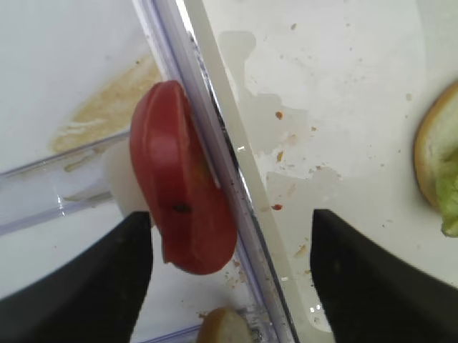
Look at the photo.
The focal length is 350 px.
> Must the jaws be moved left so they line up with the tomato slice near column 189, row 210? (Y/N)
Y
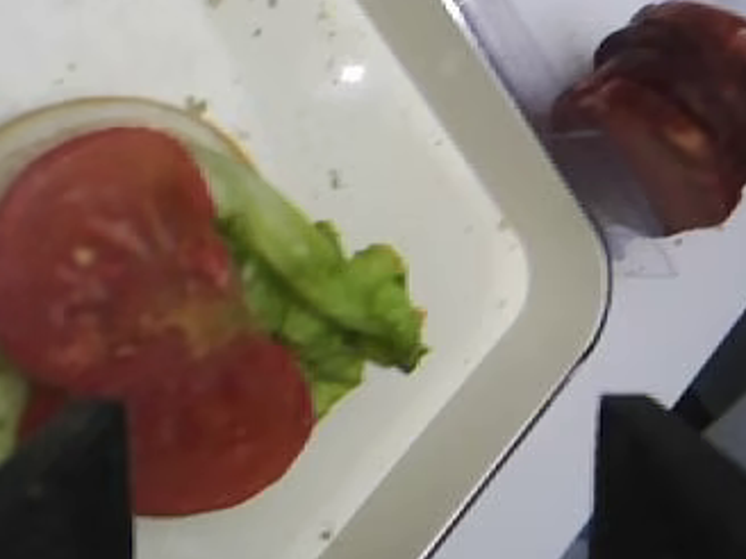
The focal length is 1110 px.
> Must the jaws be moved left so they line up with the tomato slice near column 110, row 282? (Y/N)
Y
